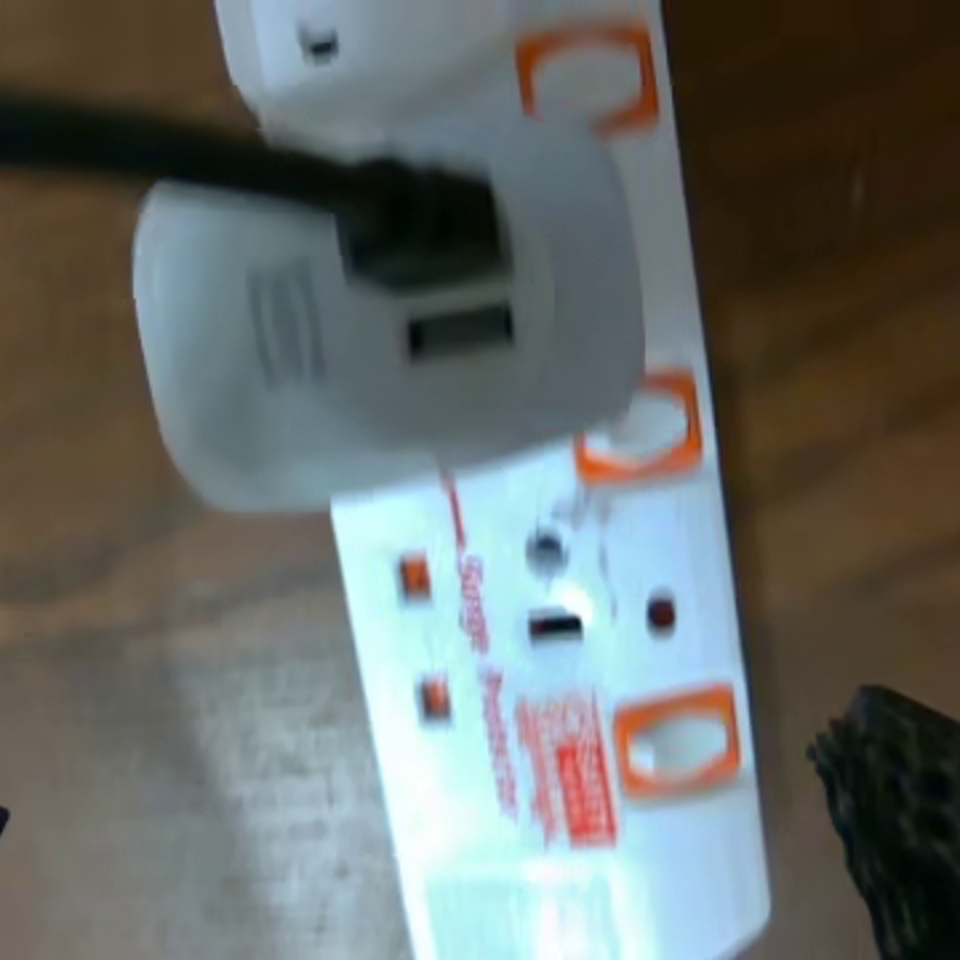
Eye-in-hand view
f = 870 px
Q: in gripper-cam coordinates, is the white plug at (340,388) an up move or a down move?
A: up
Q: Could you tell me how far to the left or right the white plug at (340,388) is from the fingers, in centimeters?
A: left by 0.3
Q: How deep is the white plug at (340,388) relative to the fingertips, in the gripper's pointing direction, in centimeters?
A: 3.3
